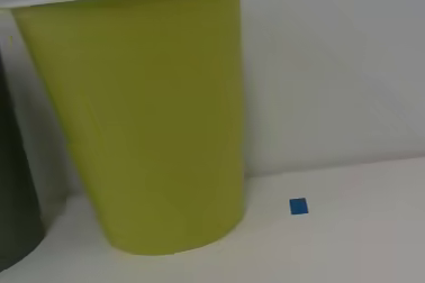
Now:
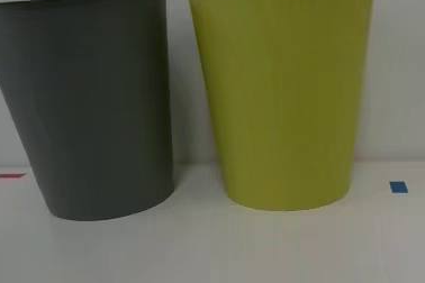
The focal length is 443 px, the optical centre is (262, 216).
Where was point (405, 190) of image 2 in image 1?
[305, 209]
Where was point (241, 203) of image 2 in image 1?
[121, 247]
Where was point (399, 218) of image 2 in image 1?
[298, 248]
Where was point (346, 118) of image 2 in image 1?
[228, 141]
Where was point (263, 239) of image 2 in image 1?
out of view
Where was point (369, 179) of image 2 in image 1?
[268, 197]
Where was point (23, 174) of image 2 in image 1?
out of view
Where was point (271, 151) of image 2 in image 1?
[143, 189]
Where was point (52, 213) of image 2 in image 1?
out of view
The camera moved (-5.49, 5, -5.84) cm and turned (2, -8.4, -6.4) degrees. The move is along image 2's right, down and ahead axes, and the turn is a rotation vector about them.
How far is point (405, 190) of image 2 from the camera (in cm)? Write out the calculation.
Match in image 1: (305, 209)
Lens distortion: small
Without the rotation = (305, 209) rotated by (-2, 8.4, 6.4) degrees = (372, 233)
Parallax in y = 233 - 190 = 43 px
Pixels from centre = 233 - 216 = 17 px
Depth = (focal length * move down - pixels from centre * move ahead) / parallax = (443 * 5 - 17 * (-5.84)) / 43 = (2215 - (-99.28)) / 43 = 2314.28 / 43 = 53.8 cm
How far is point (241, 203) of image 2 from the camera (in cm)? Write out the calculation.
Match in image 1: (121, 247)
Lens distortion: small
Without the rotation = (121, 247) rotated by (-2, 8.4, 6.4) degrees = (186, 249)
Parallax in x = 186 - 241 = -55 px
Pixels from centre = 186 - 262 = -76 px
Depth = (focal length * move right - pixels from centre * move ahead) / parallax = (443 * (-5.49) - (-76) * (-5.84)) / (-55) = (-2432.07 - 443.84) / (-55) = -2875.91 / (-55) = 52.3 cm
